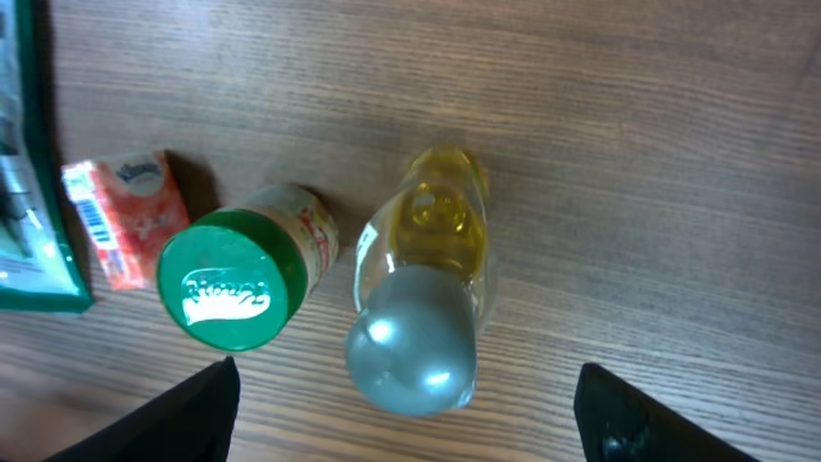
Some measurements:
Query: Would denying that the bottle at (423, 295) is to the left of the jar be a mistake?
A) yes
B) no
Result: B
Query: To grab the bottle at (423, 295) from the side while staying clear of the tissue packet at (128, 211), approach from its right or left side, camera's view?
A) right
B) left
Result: A
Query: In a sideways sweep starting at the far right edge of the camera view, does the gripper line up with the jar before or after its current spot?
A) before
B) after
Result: B
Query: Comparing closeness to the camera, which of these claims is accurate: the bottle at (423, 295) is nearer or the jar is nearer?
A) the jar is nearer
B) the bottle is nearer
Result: B
